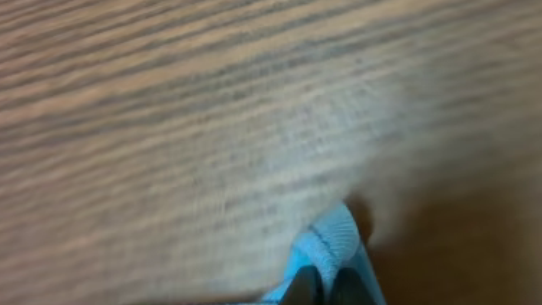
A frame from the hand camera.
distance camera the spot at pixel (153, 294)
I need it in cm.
Around 12.2 cm.
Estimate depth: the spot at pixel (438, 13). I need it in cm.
Around 11.3 cm.
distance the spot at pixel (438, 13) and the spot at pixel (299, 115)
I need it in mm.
Around 44 mm.
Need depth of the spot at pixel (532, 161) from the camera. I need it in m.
Around 0.104 m.
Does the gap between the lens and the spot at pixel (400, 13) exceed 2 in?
Yes.
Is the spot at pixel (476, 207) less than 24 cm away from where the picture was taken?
Yes.
